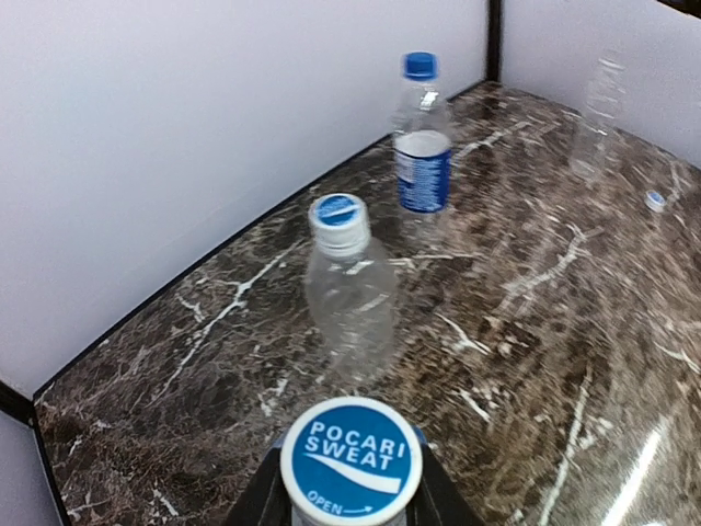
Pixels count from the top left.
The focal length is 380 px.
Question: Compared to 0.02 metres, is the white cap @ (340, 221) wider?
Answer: yes

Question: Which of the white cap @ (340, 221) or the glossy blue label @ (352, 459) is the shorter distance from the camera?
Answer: the glossy blue label

